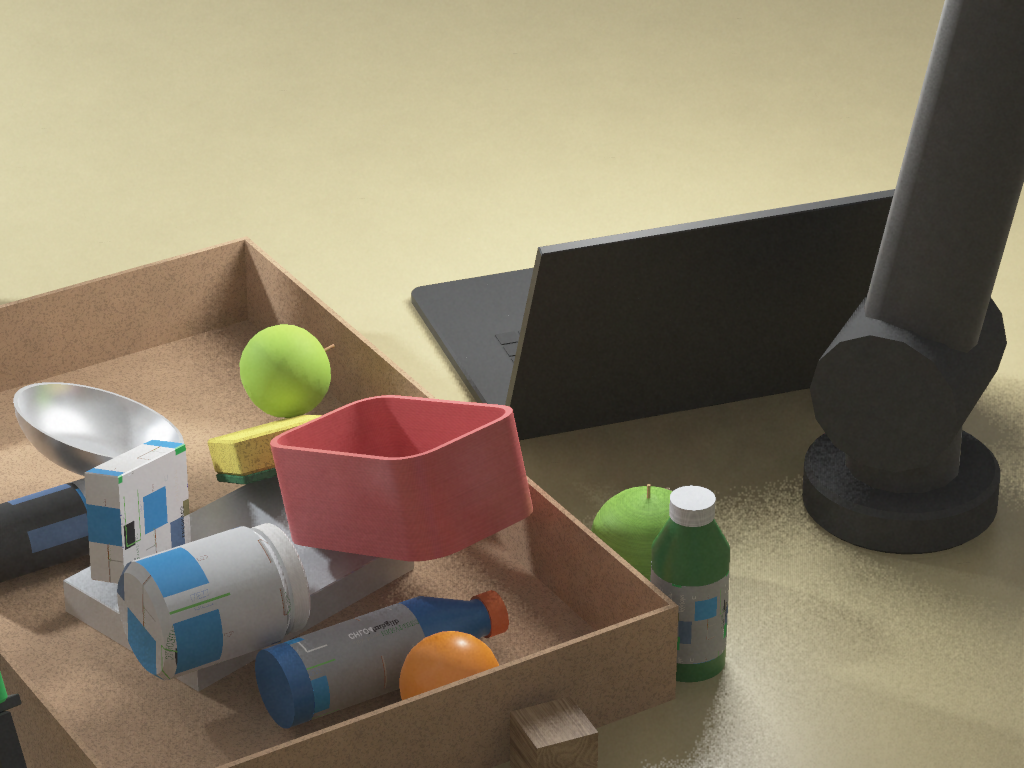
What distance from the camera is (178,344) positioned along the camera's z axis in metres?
2.653

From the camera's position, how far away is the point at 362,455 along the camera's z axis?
2.240m

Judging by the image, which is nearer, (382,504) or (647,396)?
(382,504)

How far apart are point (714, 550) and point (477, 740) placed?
204mm

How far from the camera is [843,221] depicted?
8.011 feet

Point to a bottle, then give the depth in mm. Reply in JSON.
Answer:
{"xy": [695, 581], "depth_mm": 2230}

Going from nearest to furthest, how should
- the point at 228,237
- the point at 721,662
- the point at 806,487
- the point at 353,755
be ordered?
the point at 353,755
the point at 721,662
the point at 806,487
the point at 228,237

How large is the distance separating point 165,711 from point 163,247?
25.64 inches

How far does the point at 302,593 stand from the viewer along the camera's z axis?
87.44 inches

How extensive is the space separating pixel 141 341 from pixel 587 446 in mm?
371

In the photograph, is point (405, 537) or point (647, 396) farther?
point (647, 396)

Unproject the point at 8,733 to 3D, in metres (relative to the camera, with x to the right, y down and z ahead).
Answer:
(-0.259, 0.180, 1.742)

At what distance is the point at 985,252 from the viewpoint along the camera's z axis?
2.309 m

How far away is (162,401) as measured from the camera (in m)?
2.578

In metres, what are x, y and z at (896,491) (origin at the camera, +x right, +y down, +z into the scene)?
(0.273, 0.076, 2.410)

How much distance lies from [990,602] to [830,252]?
0.290 m

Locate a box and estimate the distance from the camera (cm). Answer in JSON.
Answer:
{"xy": [136, 506], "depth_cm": 228.2}

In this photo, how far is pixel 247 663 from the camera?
228.2 cm

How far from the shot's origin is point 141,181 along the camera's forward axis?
2898 mm
